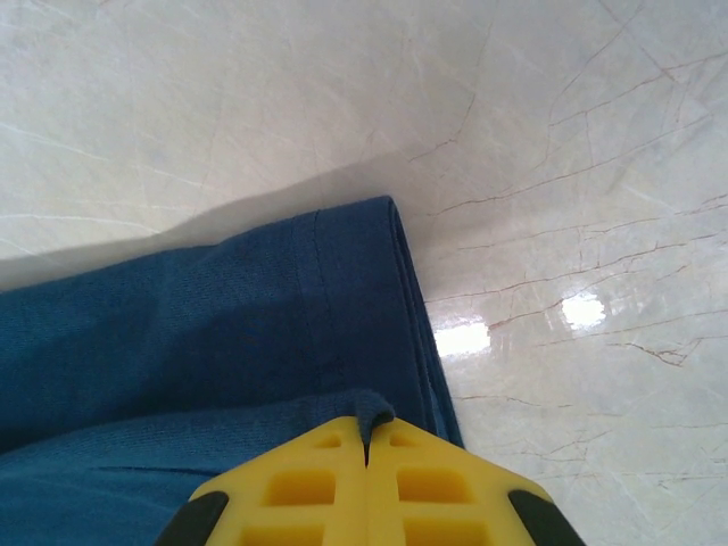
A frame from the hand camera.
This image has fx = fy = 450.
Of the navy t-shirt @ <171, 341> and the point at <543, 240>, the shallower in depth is the point at <543, 240>.
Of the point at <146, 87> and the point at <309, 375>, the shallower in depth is the point at <146, 87>.
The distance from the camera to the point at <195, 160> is 0.12 meters.
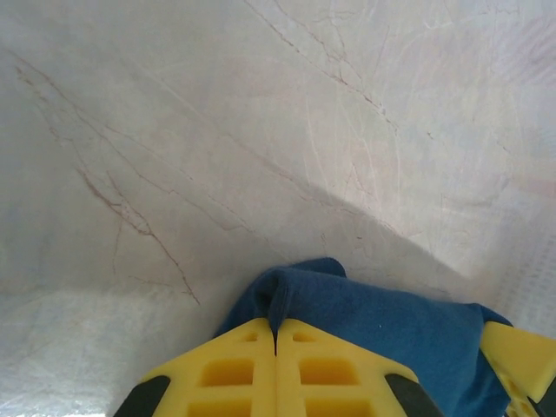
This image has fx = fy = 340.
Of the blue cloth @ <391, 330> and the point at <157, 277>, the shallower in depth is the point at <157, 277>.
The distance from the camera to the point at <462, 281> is 0.21 meters.
